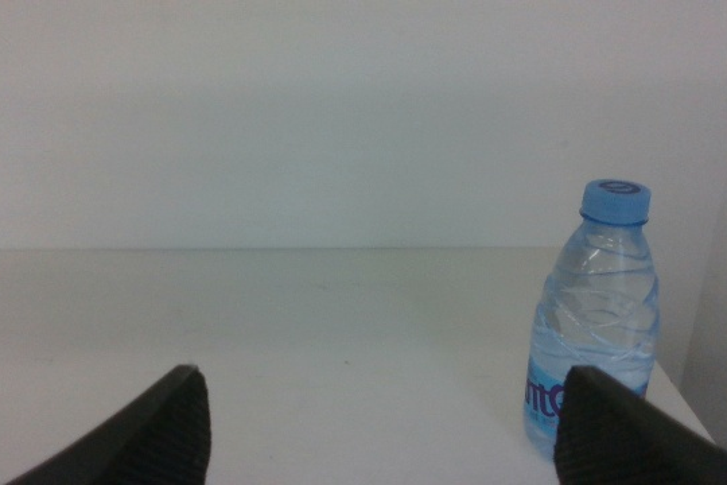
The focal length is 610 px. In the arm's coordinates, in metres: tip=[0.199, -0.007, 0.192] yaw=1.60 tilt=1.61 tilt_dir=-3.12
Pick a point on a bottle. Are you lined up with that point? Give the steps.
Bottle: at (598, 309)
Where the gripper would land, going straight down: below the image
Gap right in the image ≈ 0.116 m
Gap up in the image ≈ 0.186 m
Image right, in the arm's axes = (cos(yaw), sin(yaw)) = (cos(1.60), sin(1.60)) = (-0.029, 1.000)
Image up, in the arm's axes = (-sin(yaw), cos(yaw)) = (-1.000, -0.029)
Move = gap right * image right + gap up * image up = 0.116 * (-0.029, 1.000) + 0.186 * (-1.000, -0.029) = (-0.189, 0.111) m
Target = tip + move = (0.199, -0.007) + (-0.189, 0.111) = (0.010, 0.104) m
Distance to move = sqrt((-0.189)^2 + 0.111^2) = 0.219 m
Lined up (within 0.02 m)? 0.219 >= 0.02, so no
